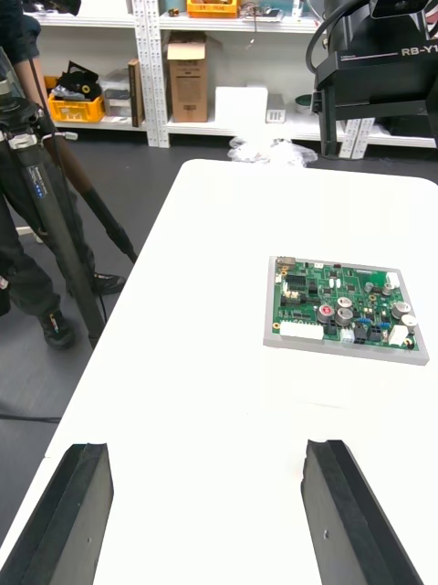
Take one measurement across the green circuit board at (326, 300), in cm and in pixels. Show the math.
Physical span ≈ 16.3 cm
Edges: (273, 294), (396, 310)
Span in the image = √((396 - 273)² + (310 - 294)²) = 124 px
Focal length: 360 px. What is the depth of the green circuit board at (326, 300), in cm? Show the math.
Depth = focal length × physical span / span in the image = 360 × 16.3 / 124 = 47.3 cm
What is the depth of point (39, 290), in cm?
131.1
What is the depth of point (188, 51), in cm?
229.6
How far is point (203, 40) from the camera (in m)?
2.342
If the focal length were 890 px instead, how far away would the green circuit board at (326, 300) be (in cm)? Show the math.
Depth = focal length × physical span / span in the image = 890 × 16.3 / 124 = 117.0 cm
